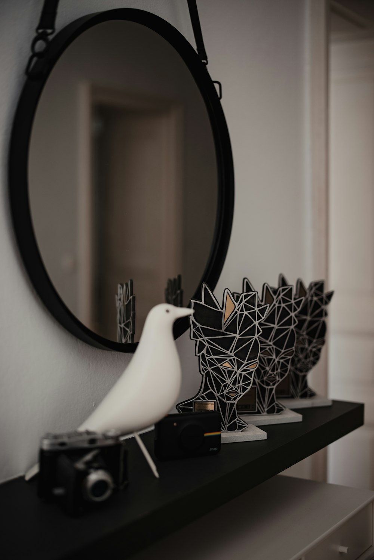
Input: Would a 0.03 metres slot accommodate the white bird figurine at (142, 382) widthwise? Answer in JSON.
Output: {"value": false}
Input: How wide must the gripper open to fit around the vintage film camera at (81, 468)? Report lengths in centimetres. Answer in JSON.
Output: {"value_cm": 10.8}
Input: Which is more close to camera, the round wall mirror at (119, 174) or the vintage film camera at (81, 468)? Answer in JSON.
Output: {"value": "vintage film camera"}
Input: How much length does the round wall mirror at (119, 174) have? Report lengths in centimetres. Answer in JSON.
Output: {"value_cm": 48.5}
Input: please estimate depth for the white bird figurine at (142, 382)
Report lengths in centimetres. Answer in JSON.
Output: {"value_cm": 102.2}
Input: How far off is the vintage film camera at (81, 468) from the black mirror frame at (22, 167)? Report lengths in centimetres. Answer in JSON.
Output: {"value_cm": 38.1}
